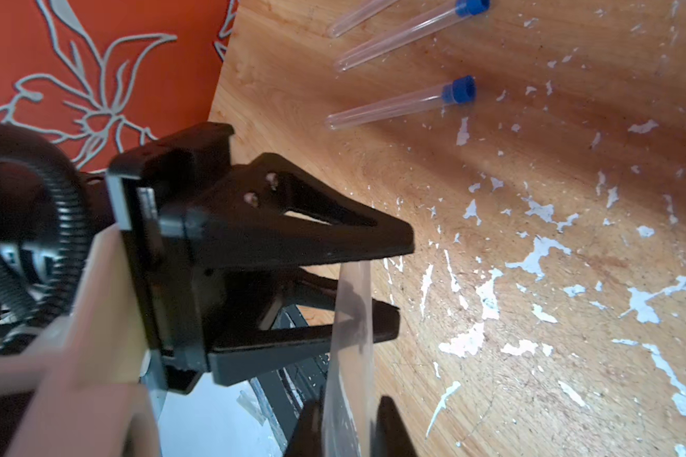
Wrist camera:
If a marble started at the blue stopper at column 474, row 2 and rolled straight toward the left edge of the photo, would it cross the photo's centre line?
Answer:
yes
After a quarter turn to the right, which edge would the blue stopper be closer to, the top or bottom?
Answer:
bottom
